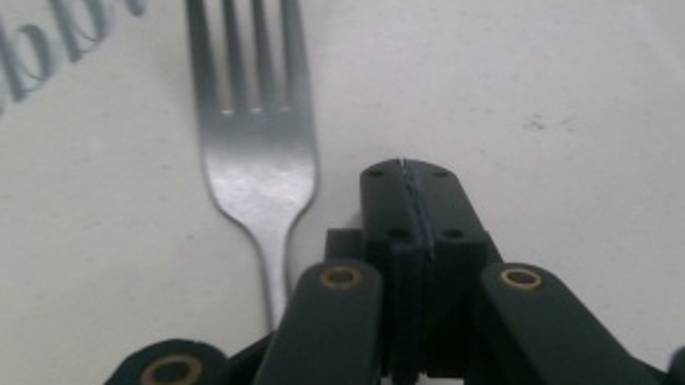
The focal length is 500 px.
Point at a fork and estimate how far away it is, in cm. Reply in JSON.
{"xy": [254, 134], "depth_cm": 10.6}
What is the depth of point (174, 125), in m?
0.104
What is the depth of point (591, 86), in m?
0.123
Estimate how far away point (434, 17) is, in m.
0.117
